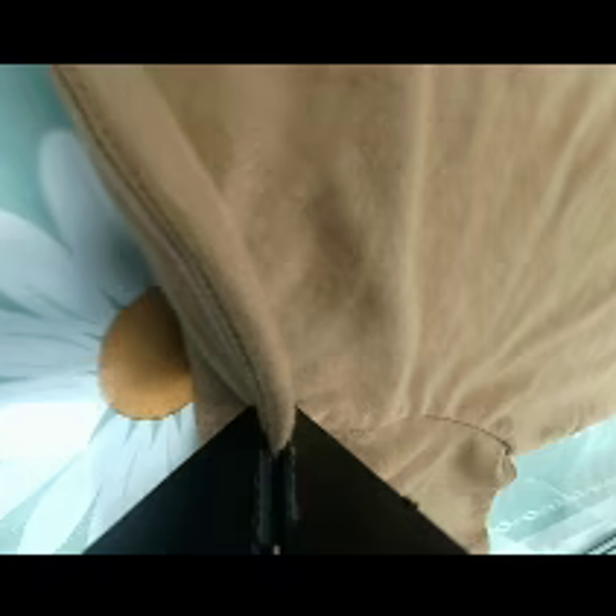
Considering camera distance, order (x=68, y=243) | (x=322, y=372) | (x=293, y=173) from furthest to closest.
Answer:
1. (x=322, y=372)
2. (x=293, y=173)
3. (x=68, y=243)

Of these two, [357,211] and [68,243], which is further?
[357,211]

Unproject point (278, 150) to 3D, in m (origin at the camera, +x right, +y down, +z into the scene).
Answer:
(-0.007, -0.038, 0.171)

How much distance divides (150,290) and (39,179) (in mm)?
38

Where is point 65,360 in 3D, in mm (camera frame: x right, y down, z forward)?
(-53, 12, 153)

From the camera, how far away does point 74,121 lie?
13.0 centimetres

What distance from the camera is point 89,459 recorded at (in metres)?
0.169

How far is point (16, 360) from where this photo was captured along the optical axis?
0.473ft

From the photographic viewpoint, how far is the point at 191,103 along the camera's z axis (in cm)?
14.8

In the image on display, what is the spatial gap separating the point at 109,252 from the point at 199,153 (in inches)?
1.16

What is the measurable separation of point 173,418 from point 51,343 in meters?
0.045

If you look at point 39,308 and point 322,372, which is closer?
point 39,308

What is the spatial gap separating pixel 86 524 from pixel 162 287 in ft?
0.217

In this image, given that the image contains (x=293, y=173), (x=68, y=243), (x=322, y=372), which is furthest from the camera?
(x=322, y=372)

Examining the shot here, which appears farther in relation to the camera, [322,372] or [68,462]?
[322,372]

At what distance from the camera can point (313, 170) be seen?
0.591ft

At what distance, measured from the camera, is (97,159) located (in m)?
0.136

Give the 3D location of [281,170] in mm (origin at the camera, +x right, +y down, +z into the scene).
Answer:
(-7, -34, 176)

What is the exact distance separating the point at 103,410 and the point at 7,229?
5.3cm

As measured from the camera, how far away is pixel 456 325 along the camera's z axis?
0.260 m

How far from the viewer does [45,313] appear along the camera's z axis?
14.4 cm

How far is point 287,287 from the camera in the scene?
0.197 meters

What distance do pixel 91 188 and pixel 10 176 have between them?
0.017 meters
